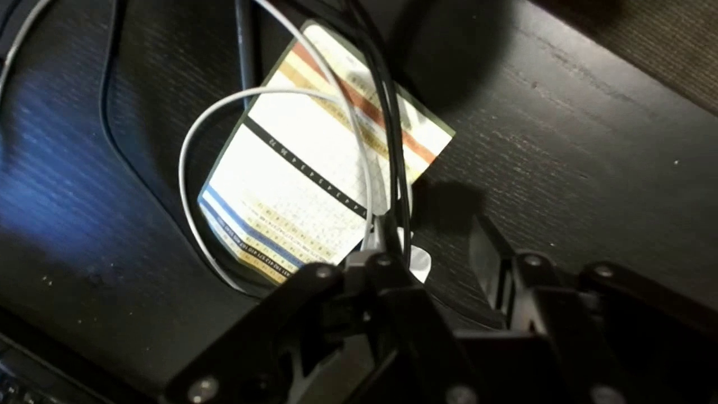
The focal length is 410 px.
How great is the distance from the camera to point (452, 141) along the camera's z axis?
0.756 feet

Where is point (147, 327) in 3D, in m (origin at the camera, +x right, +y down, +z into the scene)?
(-0.175, 0.102, 0.338)

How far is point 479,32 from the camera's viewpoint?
0.207 m

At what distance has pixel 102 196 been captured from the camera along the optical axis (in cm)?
29.3

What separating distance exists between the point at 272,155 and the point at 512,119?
0.447 feet

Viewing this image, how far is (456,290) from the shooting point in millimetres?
268

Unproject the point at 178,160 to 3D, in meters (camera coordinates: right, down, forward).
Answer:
(-0.120, -0.028, 0.269)

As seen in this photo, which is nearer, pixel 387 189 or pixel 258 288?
pixel 387 189

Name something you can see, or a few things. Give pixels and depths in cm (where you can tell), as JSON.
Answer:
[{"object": "black cable", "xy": [391, 141]}, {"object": "white cable", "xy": [182, 163]}, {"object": "printed card", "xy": [269, 191], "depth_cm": 25.2}]

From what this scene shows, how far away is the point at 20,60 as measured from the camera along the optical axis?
0.263m

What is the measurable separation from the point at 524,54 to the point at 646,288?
0.137m

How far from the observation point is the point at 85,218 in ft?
0.997

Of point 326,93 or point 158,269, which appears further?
point 158,269

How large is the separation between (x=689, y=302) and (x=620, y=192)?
0.444ft

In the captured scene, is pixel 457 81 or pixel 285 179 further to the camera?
pixel 285 179

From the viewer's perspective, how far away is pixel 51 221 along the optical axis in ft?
1.020

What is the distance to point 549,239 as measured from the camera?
0.798 ft

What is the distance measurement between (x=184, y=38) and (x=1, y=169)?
187mm
